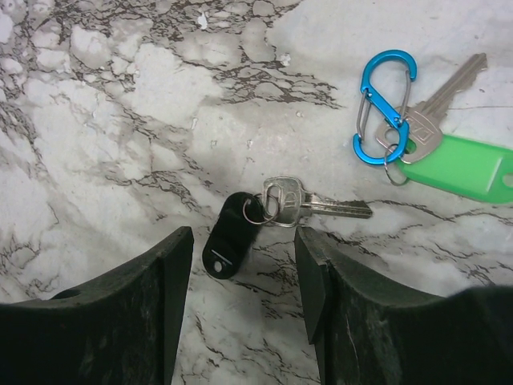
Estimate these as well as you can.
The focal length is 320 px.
If the blue metal carabiner slid into the green tag at column 474, row 170, which way would the green tag at column 474, row 170 get knocked from the camera's view, left or right?
1: left
2: right
=> 2
In a horizontally flipped copy of this photo, which side of the green tag at column 474, row 170 would the blue metal carabiner be on: right or left?
1: right
2: left
=> 1
